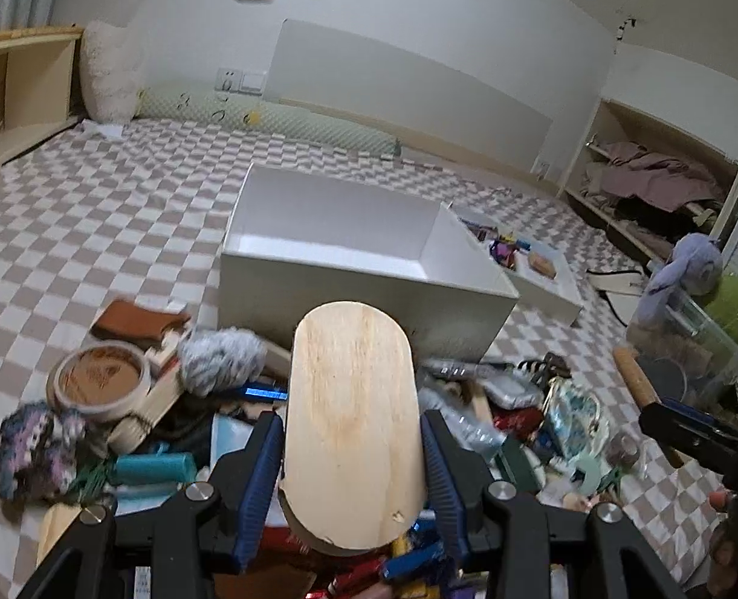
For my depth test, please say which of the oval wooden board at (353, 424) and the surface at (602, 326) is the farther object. The surface at (602, 326)
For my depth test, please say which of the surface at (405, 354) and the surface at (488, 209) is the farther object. The surface at (488, 209)
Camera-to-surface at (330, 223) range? ~22.3 inches
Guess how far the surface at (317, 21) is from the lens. ~38.8 inches
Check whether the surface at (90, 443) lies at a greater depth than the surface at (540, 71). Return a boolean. False
